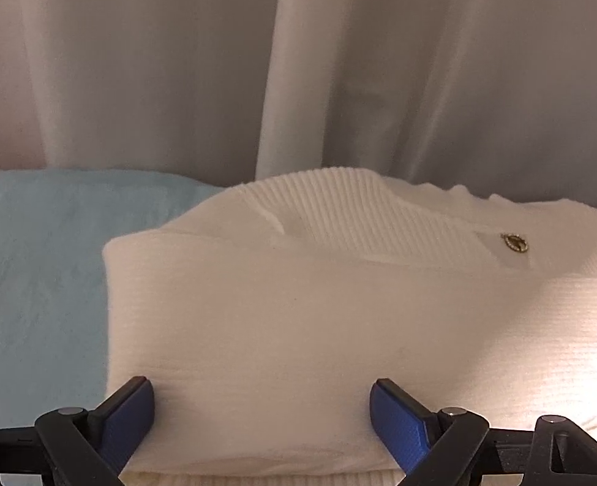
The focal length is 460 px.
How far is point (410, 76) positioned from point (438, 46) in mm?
35

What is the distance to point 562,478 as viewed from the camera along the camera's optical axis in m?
0.06

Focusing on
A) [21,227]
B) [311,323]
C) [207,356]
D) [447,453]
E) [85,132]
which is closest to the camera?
[447,453]

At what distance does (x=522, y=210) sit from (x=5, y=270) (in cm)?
32.9

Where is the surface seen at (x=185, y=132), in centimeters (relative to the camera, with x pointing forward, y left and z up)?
(34.4, 8.7, 8.8)

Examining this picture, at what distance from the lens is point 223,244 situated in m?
0.22

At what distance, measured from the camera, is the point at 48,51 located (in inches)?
10.93

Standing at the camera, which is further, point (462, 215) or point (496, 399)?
point (462, 215)

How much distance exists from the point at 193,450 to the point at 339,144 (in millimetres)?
295

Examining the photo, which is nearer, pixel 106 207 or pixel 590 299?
pixel 590 299

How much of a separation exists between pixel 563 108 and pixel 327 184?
0.898ft

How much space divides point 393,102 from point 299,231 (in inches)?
7.34

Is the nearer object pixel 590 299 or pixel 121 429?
pixel 121 429

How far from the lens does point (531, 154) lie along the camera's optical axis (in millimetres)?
399

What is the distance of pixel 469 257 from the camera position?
0.24m

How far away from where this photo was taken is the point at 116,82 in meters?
0.31

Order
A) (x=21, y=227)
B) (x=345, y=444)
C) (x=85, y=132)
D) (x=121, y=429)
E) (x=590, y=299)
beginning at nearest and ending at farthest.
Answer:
(x=121, y=429), (x=345, y=444), (x=590, y=299), (x=21, y=227), (x=85, y=132)

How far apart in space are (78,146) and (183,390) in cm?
26.0

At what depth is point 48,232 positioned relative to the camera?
240 millimetres

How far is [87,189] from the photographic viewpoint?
282 mm

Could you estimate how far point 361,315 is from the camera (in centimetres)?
19.2

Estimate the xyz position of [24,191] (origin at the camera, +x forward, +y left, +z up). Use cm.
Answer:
(27.8, 19.2, 4.0)

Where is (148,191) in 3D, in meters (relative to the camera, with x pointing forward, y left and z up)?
(0.282, 0.096, 0.034)
